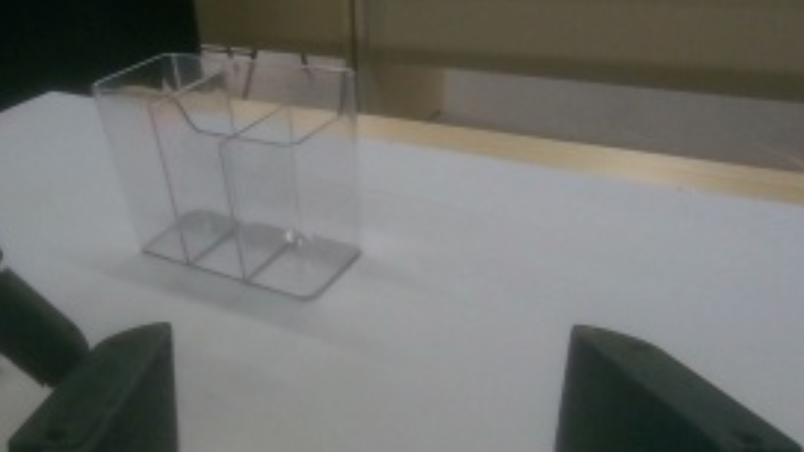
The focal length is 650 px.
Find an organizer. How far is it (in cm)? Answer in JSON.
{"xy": [190, 149], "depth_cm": 31.5}
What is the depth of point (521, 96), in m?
2.432
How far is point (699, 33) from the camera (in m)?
1.393
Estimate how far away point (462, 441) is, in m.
0.252
